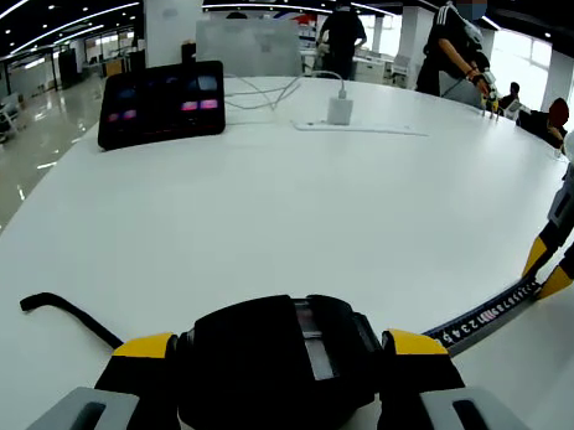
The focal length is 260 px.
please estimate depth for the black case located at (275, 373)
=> approximately 6.8 centimeters
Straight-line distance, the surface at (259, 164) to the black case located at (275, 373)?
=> approximately 29.8 centimeters
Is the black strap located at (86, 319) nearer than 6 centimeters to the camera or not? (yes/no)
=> no
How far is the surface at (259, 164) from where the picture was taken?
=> approximately 34.1 centimeters
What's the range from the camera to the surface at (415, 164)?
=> approximately 38.5 centimeters
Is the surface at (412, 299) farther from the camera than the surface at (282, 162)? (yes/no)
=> no
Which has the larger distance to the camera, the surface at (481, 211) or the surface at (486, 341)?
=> the surface at (481, 211)
